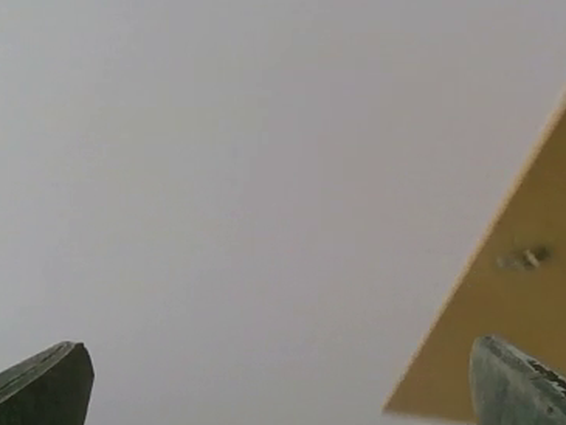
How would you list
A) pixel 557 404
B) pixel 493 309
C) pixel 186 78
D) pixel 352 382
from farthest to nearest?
pixel 352 382
pixel 186 78
pixel 493 309
pixel 557 404

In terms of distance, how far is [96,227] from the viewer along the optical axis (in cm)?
65.3

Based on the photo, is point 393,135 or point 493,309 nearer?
point 493,309

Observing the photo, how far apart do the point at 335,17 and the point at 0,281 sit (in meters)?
0.411

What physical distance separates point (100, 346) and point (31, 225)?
5.37 inches

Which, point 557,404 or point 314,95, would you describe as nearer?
point 557,404

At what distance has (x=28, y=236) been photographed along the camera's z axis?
0.656 meters

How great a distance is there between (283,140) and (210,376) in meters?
0.249

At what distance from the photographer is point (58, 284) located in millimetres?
663

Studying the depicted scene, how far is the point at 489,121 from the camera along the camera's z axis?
2.066ft

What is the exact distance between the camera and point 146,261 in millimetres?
658

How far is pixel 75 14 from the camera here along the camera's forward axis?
616 millimetres

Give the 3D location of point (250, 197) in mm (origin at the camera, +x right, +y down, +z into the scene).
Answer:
(-30, -14, 646)

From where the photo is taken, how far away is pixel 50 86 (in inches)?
24.77

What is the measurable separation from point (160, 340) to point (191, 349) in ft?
0.106

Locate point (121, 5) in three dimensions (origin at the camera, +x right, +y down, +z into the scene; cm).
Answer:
(-14.5, -18.6, 61.5)

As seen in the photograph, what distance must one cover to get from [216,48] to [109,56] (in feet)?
0.322

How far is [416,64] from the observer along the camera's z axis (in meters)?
0.622

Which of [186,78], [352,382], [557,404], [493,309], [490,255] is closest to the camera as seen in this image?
[557,404]

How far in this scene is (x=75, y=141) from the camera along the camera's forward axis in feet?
2.096

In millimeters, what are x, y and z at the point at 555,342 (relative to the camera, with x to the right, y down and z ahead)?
(126, 59, 297)

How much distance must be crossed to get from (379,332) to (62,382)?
559 mm

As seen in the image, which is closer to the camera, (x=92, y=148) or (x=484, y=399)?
(x=484, y=399)
